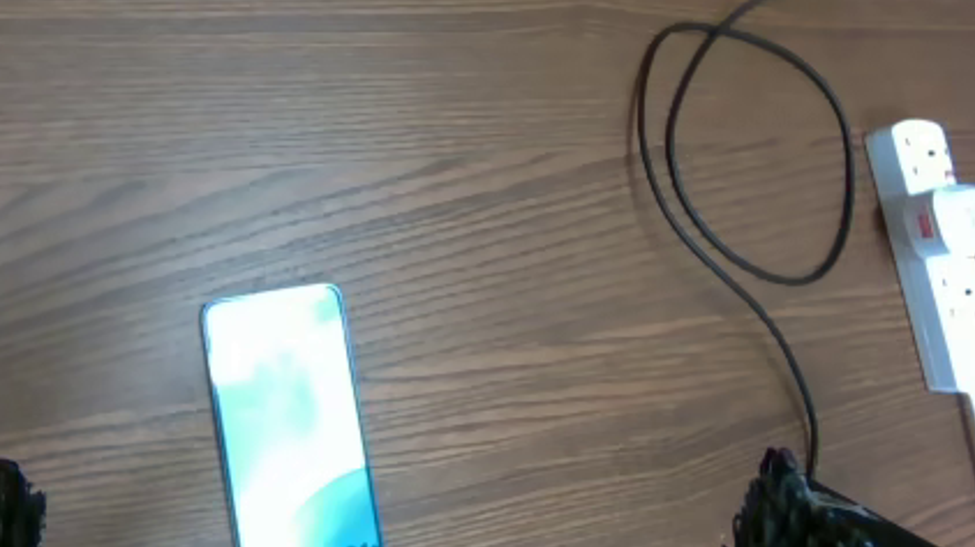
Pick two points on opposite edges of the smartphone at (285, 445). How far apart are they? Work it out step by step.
True size ≈ 7.3 cm
Edges: (223, 456), (360, 433)
Size in pixels = √((360 − 223)² + (456 − 433)²) = 139 px
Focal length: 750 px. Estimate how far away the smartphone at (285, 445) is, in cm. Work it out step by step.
Depth = focal length × true size / size in pixels = 750 × 7.3 / 139 = 39.4 cm
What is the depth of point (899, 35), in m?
0.629
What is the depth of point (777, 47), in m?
0.574
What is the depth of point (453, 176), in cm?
46.5
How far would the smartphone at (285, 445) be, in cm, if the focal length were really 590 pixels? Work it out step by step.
Depth = focal length × true size / size in pixels = 590 × 7.3 / 139 = 31.0 cm
